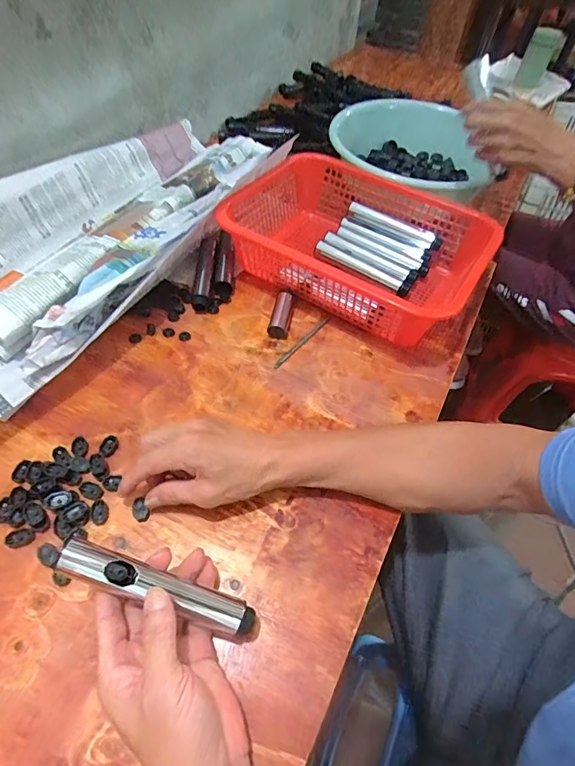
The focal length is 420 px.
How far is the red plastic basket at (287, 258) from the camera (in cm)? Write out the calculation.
Edge pixels: (226, 196), (462, 311)
Physical size ≈ 37.7 cm
Size in pixels = √((462 - 226)² + (311 - 196)²) = 263 px
Distance = focal length · physical size / size in pixels = 420 · 37.7 / 263 = 60.2 cm
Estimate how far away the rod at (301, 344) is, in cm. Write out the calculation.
Edge pixels: (274, 368), (330, 317)
Physical size ≈ 9.8 cm
Size in pixels = √((330 - 274)² + (368 - 317)²) = 76 px
Distance = focal length · physical size / size in pixels = 420 · 9.8 / 76 = 54.2 cm
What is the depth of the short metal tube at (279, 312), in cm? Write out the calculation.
Edge pixels: (287, 291), (275, 340)
Physical size ≈ 6.7 cm
Size in pixels = √((287 - 275)² + (340 - 291)²) = 50 px
Distance = focal length · physical size / size in pixels = 420 · 6.7 / 50 = 56.3 cm
